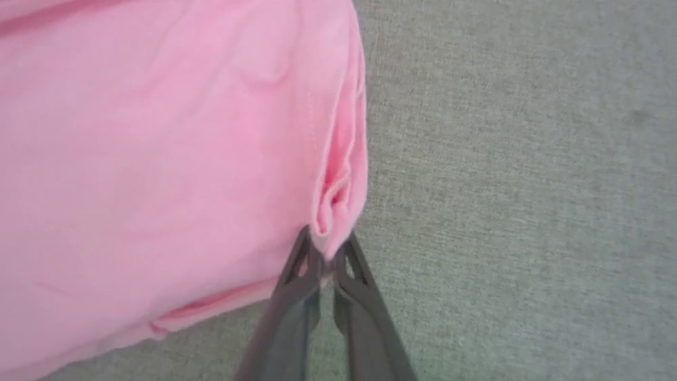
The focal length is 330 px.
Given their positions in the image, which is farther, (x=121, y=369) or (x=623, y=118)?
(x=623, y=118)

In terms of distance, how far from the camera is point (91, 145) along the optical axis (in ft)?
0.375

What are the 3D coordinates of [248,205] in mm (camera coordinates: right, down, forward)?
(-30, 5, 111)

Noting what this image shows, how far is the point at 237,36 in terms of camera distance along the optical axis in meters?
0.131

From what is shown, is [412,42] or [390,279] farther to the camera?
[412,42]

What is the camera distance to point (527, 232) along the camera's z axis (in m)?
0.121

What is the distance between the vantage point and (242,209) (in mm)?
110

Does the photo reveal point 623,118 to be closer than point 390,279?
No

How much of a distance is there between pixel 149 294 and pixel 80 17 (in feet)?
0.392

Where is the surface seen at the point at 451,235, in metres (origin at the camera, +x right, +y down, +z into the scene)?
(0.039, 0.016, 0.119)

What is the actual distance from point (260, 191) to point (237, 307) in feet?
0.129

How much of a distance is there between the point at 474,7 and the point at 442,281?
122 mm

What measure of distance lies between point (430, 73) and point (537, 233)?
0.240ft

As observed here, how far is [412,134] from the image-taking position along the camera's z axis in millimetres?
131

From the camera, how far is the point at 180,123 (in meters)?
0.119

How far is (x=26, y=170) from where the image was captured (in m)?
0.111

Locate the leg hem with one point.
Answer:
(348,130)

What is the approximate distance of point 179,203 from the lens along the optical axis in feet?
0.362
